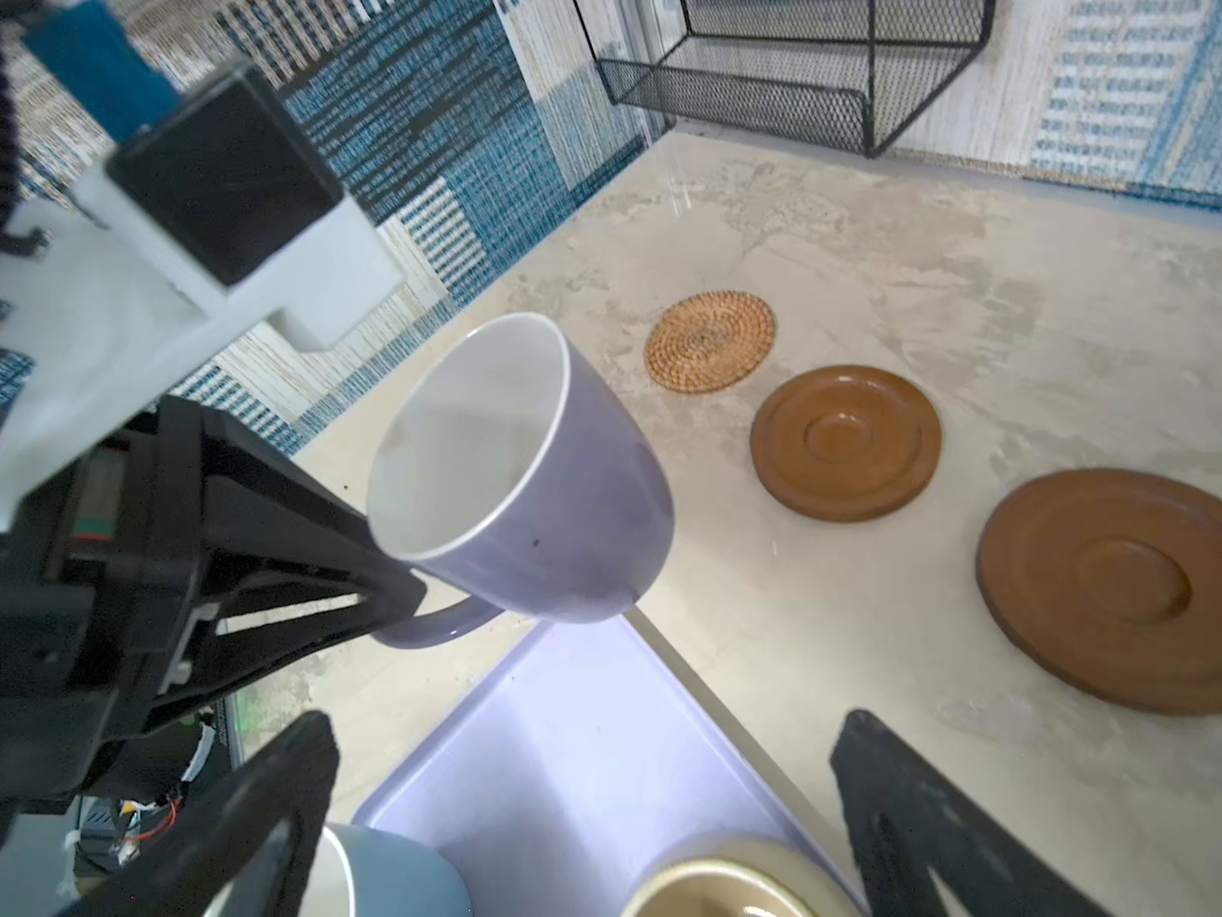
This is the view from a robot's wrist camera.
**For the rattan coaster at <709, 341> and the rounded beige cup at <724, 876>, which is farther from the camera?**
the rattan coaster

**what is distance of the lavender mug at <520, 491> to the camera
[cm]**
about 13.8 centimetres

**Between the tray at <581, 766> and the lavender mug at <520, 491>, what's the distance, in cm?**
about 22.0 centimetres

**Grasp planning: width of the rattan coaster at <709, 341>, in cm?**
about 10.6 centimetres

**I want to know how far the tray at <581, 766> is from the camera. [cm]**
about 29.2 centimetres

